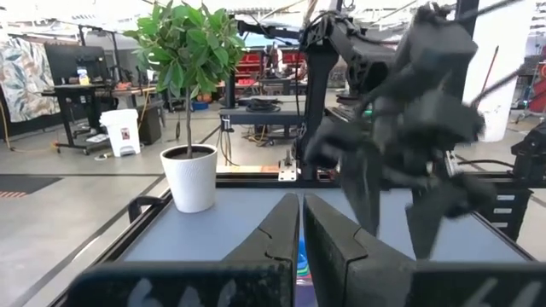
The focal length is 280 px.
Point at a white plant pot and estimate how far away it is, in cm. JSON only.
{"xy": [190, 174], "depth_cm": 60.9}
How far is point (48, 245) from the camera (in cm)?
194.5
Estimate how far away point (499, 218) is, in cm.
74.8
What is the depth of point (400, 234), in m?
0.549
